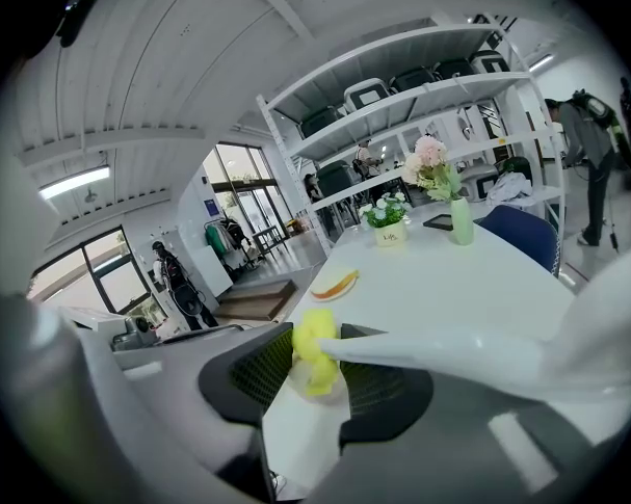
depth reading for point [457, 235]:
33.5cm
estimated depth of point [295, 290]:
229.5cm
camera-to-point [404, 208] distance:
48.2cm
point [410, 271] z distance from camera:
35.8cm
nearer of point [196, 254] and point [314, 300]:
point [314, 300]
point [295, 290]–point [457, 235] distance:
216.6cm
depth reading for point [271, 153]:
571.6cm
